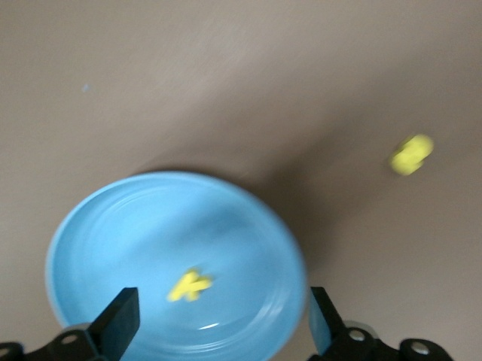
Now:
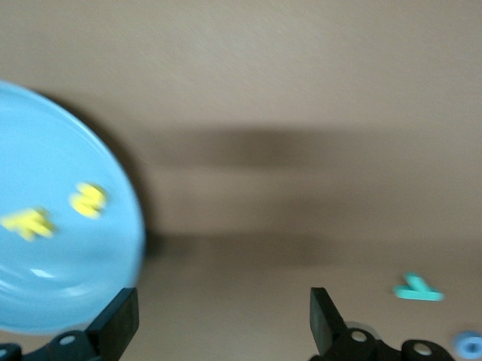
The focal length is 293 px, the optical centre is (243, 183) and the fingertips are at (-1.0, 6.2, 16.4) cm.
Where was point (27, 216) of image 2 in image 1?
[185, 283]
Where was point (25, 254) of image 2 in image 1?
[203, 312]
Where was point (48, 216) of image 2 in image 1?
[200, 271]
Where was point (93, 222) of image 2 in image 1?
[239, 253]
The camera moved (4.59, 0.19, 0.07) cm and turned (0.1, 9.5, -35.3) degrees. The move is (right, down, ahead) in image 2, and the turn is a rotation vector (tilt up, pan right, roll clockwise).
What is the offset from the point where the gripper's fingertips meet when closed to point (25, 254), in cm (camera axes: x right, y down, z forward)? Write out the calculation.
Same point in image 1: (203, 312)
Lens distortion: small
With the camera's turn undone = (203, 312) rotated by (-0.1, -9.5, 35.3) degrees = (82, 255)
Shift in x = 82 - 25 = 57 px
Pixels from centre = 82 - 243 = -161 px
Depth = (focal length * move right - pixels from centre * move ahead) / shift = (293 * 4.59 - (-161) * 0.07) / 57 = (1344.87 - (-11.27)) / 57 = 1356.14 / 57 = 23.8 cm
Right of the camera ~ -18.0 cm
Down from the camera ~ 5.8 cm
Offset = (right, down, depth) - fingertips = (-18.0, 5.8, 23.8) - (-1.0, 6.2, 16.4) = (-17.0, -0.4, 7.4) cm
Would the fingertips close on that exact spot? no
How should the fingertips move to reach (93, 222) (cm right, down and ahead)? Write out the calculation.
Same point in image 1: (239, 253)
Lens distortion: small
With the camera's turn undone = (239, 253) rotated by (-0.1, -9.5, 35.3) degrees = (152, 225)
Shift in x = 152 - 93 = 59 px
Pixels from centre = 152 - 243 = -91 px
Depth = (focal length * move right - pixels from centre * move ahead) / shift = (293 * 4.59 - (-91) * 0.07) / 59 = (1344.87 - (-6.37)) / 59 = 1351.24 / 59 = 22.9 cm
Right of the camera = (x - centre x) * depth / focal length = (93 - 243) * 22.9 / 293 = -11.7 cm
Down from the camera = (y - centre y) * depth / focal length = (222 - 183) * 22.9 / 293 = 3.0 cm
Offset = (right, down, depth) - fingertips = (-11.7, 3.0, 22.9) - (-1.0, 6.2, 16.4) = (-10.7, -3.2, 6.5) cm
Would the fingertips close on that exact spot? no
